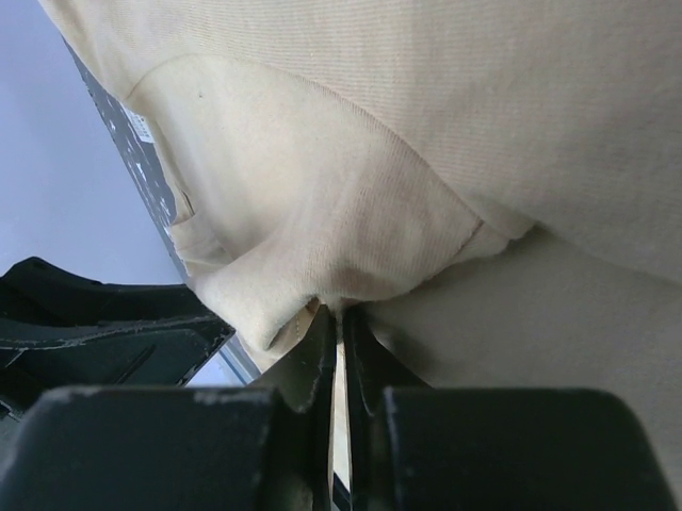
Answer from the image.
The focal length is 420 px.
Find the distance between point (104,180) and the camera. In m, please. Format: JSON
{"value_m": 0.458}
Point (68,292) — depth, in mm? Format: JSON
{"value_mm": 235}
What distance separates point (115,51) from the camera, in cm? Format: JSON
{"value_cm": 17.9}
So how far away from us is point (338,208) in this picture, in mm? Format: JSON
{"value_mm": 86}
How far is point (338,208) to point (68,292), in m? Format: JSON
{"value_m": 0.218}
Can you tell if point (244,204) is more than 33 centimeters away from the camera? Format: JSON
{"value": false}
